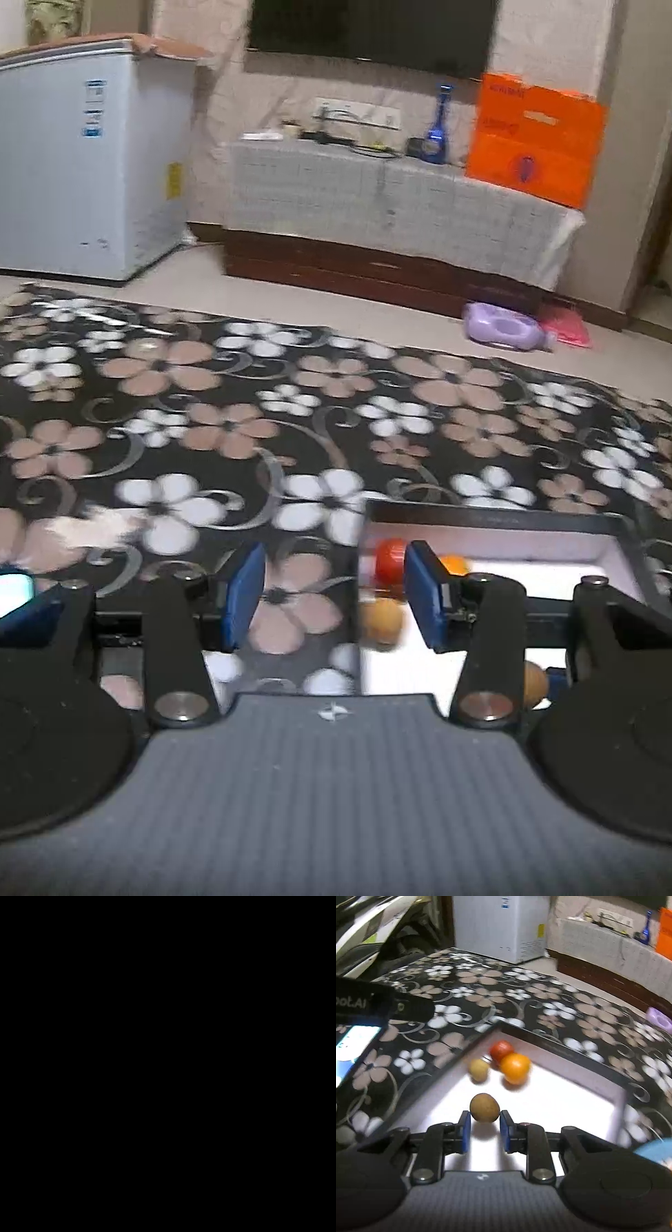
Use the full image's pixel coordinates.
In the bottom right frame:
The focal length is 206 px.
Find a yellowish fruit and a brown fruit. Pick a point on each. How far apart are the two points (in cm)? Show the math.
Yellowish fruit: at (479, 1069), depth ≈ 22.2 cm
Brown fruit: at (485, 1107), depth ≈ 14.4 cm
Offset in the image plane ≈ 2.6 cm
Depth offset = 22.2 - 14.4 = 7.8 cm
Distance = √(offset in the image plane² + depth offset²) = √(2.6² + 7.8²) = 8.2 cm
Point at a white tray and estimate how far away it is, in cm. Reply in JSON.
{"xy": [577, 1089], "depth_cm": 22.2}
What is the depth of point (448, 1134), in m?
0.094
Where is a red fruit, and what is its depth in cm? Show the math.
Location: (501, 1050)
Edge pixels: (491, 1057), (509, 1043)
Size in pixels = √((509 - 491)² + (1057 - 1043)²) = 23 px
True size ≈ 2.7 cm
Depth = focal length × true size / size in pixels = 206 × 2.7 / 23 = 24.2 cm
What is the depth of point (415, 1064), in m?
0.258
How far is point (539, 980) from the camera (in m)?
0.429
